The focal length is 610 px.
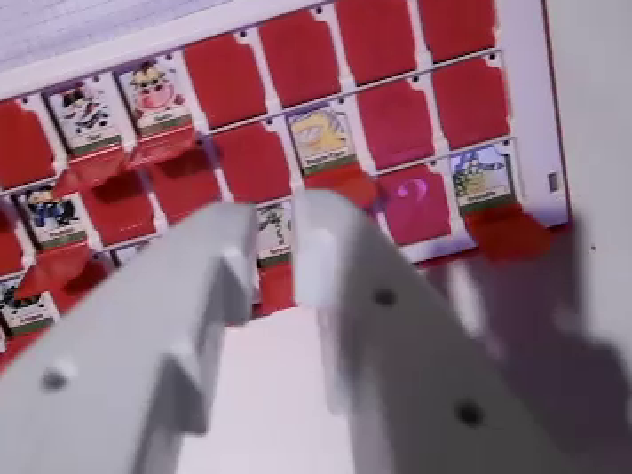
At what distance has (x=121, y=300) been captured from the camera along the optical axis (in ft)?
0.248

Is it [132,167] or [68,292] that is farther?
[68,292]

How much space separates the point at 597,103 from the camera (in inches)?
12.66

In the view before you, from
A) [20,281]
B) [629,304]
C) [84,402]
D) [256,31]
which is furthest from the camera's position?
[629,304]

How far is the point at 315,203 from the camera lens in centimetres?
10.1

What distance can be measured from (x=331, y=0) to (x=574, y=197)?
155 millimetres

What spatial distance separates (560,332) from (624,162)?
0.287 feet

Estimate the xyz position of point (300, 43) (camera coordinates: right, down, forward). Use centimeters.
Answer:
(-0.5, -7.6, 23.7)

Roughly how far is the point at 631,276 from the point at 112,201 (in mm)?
230

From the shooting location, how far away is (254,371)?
0.983 ft

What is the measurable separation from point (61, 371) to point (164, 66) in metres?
0.190

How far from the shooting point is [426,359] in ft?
0.234

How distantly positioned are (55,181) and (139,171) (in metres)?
0.036

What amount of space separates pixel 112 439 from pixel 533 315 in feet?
0.874

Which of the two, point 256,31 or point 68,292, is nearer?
point 256,31

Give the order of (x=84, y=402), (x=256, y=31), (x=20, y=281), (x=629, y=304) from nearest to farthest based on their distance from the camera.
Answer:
1. (x=84, y=402)
2. (x=256, y=31)
3. (x=20, y=281)
4. (x=629, y=304)

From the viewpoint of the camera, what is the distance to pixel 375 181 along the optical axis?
10.70 inches

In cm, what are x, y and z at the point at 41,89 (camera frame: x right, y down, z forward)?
(-11.0, -5.8, 23.0)

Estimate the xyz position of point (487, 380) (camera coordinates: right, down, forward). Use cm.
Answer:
(1.7, 1.4, 6.9)

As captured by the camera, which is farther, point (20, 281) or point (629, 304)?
point (629, 304)

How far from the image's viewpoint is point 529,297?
301 millimetres

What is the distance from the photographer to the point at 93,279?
0.276m

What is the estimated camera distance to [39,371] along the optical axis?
6.5cm
